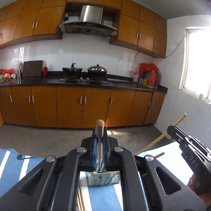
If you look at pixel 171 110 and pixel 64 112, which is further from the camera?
pixel 171 110

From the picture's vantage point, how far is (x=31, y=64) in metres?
1.317

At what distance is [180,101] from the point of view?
1.396 metres

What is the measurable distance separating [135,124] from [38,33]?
2285mm

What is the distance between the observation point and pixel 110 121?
1630 millimetres

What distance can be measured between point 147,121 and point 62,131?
1604 mm

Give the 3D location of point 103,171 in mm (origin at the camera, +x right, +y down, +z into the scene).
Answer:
(-2, 193, 246)

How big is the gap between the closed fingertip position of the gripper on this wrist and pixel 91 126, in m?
1.493

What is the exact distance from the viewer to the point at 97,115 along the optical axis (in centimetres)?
151.4

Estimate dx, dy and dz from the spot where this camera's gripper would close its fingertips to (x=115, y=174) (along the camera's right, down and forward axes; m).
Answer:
(0.042, 0.174, 0.122)

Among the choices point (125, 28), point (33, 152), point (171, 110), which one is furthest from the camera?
point (171, 110)

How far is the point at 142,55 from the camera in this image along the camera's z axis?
1.883 metres

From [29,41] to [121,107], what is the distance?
2095mm

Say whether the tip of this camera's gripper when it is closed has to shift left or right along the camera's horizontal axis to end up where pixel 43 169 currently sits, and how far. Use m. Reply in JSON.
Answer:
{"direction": "left", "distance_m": 0.036}

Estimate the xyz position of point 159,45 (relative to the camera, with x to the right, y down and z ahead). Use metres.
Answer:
(1.097, -1.172, 1.497)

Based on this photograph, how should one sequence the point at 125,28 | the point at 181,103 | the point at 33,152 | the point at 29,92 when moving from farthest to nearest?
the point at 181,103, the point at 125,28, the point at 29,92, the point at 33,152

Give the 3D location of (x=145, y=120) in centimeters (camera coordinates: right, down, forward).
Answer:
(77.9, 29.5, 183.9)

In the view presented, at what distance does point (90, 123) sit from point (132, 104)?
737 mm

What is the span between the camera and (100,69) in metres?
1.421

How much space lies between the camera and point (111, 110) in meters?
1.537

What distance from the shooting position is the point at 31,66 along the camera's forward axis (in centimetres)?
132.7

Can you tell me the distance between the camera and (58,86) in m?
1.170

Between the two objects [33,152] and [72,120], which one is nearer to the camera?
[33,152]

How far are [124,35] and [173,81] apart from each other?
1.188 m

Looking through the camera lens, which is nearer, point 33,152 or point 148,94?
point 33,152

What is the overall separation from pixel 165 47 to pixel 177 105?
120.2 centimetres

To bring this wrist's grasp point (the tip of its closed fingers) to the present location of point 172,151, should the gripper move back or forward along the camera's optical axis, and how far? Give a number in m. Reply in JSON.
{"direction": "forward", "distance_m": 0.388}
